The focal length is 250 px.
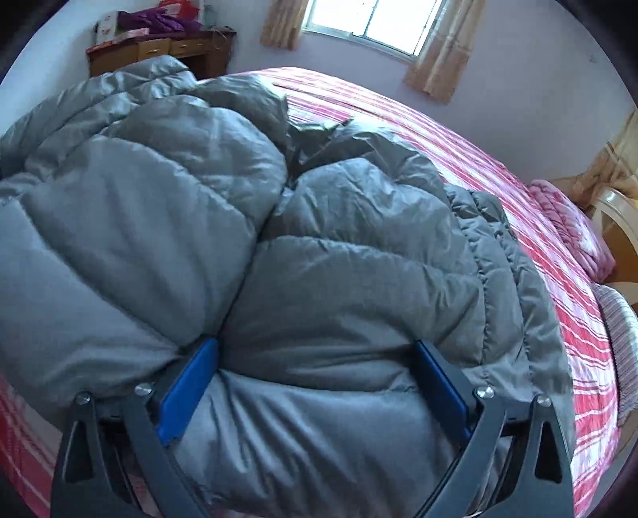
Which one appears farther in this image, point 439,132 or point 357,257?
point 439,132

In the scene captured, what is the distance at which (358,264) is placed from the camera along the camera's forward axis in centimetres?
10.8

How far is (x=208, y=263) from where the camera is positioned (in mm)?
97

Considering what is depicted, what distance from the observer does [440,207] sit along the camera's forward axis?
13.4cm

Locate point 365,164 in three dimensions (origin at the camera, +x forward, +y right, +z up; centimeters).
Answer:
(14.3, 3.4, 6.9)

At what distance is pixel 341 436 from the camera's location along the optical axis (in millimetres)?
75

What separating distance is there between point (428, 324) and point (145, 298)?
0.124m

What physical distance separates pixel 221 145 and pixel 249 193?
0.032 metres

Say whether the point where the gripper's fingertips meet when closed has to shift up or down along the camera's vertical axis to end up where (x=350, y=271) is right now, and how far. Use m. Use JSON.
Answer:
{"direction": "up", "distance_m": 0.037}

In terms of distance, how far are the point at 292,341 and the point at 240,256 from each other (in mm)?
44

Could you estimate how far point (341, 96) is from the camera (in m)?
0.578

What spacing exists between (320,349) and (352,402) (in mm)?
26

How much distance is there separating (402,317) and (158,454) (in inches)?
4.11

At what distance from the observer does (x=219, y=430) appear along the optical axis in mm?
72

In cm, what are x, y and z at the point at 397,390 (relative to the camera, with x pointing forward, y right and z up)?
(9.3, 3.7, -5.1)

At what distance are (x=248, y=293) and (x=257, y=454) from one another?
0.225ft

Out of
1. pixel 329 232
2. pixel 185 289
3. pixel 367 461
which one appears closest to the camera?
pixel 367 461

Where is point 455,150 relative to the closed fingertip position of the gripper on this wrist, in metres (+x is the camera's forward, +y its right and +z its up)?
(0.471, 0.448, 0.420)

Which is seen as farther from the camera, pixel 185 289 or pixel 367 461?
pixel 185 289

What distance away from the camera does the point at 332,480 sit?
2.54 inches

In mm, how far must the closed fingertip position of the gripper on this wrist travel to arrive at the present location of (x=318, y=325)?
34

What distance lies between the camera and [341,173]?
0.134 m

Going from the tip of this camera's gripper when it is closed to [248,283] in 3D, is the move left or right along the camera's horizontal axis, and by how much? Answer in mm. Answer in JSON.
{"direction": "left", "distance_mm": 30}

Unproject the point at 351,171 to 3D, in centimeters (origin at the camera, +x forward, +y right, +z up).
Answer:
(13.6, 2.4, 6.1)

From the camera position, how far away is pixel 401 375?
0.097 meters

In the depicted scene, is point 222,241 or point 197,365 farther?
point 222,241

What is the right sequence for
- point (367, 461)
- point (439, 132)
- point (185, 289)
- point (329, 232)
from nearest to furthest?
point (367, 461), point (185, 289), point (329, 232), point (439, 132)
